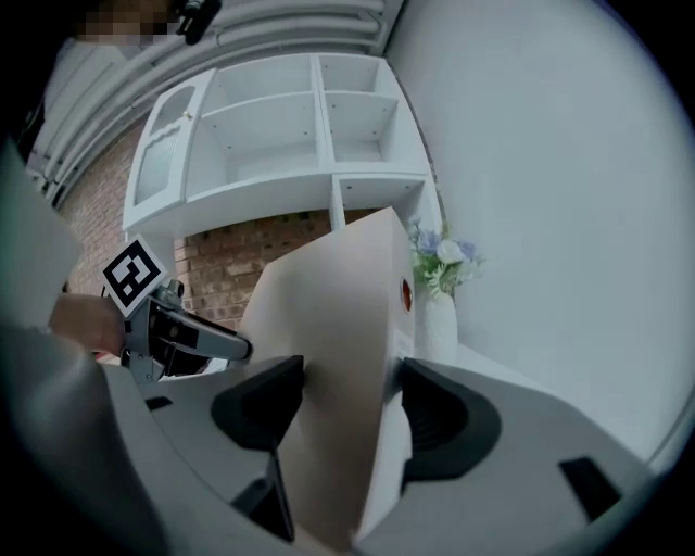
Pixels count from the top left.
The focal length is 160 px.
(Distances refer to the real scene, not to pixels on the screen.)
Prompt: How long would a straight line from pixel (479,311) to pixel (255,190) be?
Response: 94.7 cm

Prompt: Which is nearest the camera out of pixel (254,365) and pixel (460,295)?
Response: Pixel (254,365)

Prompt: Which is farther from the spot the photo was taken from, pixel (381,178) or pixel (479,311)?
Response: Pixel (479,311)

